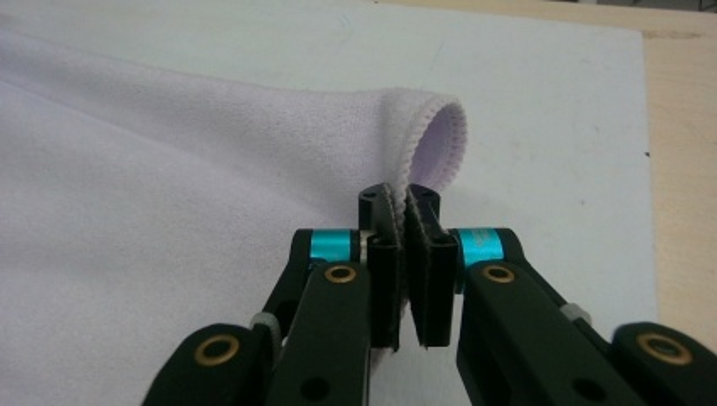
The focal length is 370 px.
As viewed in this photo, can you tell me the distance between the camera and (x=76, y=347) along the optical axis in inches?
5.79

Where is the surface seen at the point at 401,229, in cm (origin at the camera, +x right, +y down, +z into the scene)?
(1.2, 0.7, 9.9)

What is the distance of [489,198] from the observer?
17.3 centimetres

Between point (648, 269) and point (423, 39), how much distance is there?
0.647 feet

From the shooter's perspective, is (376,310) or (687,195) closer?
(376,310)

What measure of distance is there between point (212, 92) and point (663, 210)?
0.742ft

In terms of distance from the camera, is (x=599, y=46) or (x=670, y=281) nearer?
(x=670, y=281)

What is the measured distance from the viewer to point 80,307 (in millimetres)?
158

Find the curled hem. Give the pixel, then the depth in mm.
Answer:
(438, 141), 159 mm

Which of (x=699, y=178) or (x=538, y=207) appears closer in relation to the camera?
(x=538, y=207)

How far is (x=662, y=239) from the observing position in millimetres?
170

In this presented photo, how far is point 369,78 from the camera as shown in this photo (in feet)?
0.787

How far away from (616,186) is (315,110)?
0.143 meters

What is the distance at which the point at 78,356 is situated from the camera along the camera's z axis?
145mm

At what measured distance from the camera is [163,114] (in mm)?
185

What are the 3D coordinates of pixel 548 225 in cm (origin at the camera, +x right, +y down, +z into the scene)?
(8.4, 1.0, 16.1)

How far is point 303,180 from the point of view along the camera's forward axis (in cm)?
16.1

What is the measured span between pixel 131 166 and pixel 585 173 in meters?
0.233
